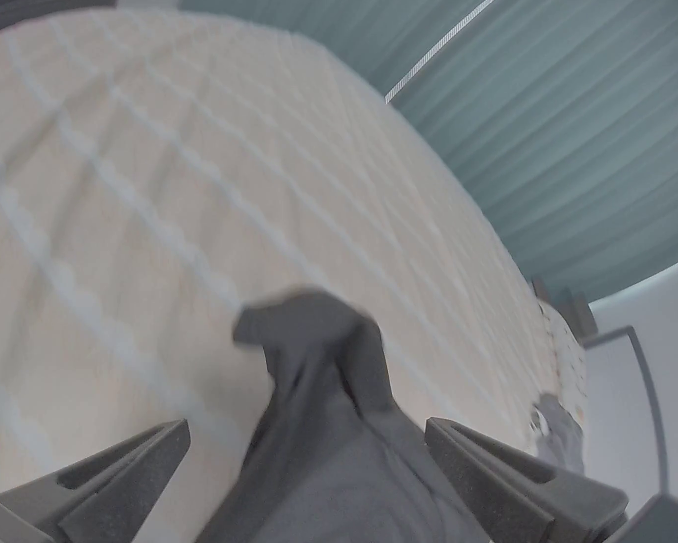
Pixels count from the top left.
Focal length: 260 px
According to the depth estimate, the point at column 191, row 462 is 10.5 centimeters from the camera.
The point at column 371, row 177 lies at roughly 42.5 centimeters from the camera.
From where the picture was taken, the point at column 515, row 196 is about 122.1 centimeters away.
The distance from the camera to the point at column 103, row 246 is 12.5 centimeters.
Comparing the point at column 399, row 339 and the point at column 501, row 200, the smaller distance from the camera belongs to the point at column 399, row 339.
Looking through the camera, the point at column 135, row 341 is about 11.7 centimeters away.
